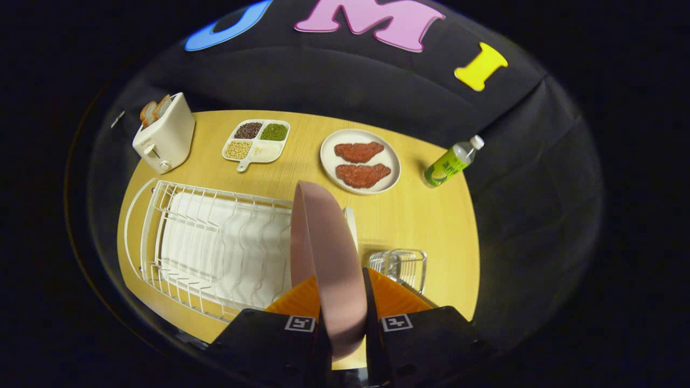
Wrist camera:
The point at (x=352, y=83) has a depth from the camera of 40.1 cm.
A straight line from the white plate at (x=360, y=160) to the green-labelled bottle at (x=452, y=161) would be 22.0 cm long.
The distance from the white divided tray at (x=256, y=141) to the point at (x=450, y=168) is 47.4 cm.
